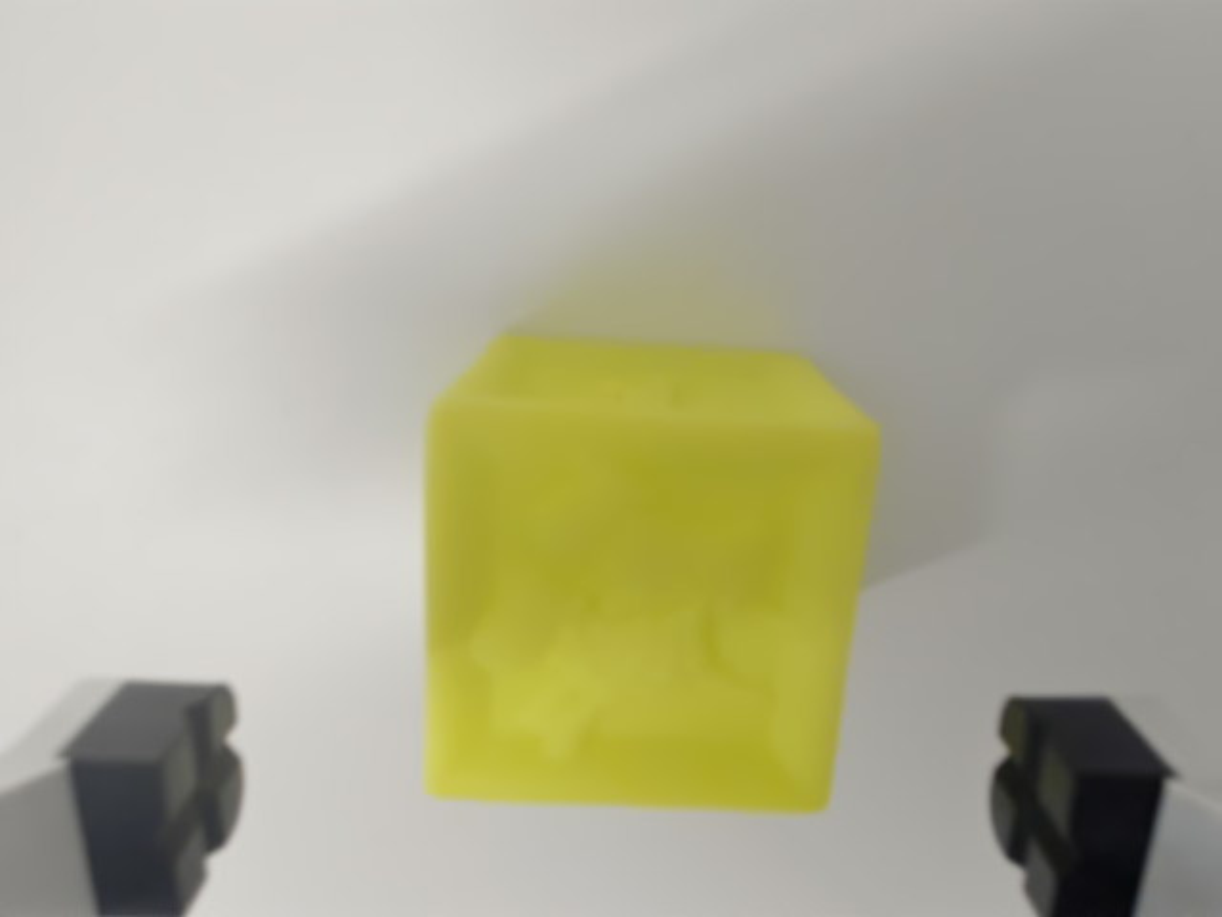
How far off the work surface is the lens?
It's 6.5 in up.

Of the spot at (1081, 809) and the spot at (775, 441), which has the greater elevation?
It's the spot at (1081, 809).

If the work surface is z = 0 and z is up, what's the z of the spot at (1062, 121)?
Its height is 0.0 in.

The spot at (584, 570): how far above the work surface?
It's 2.1 in up.

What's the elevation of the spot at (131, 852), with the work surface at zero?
It's 3.6 in up.

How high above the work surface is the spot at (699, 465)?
It's 2.1 in up.

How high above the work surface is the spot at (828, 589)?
Its height is 2.2 in.

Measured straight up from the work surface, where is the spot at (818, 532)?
Its height is 2.2 in.

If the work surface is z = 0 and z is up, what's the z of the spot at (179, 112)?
Its height is 0.0 in.

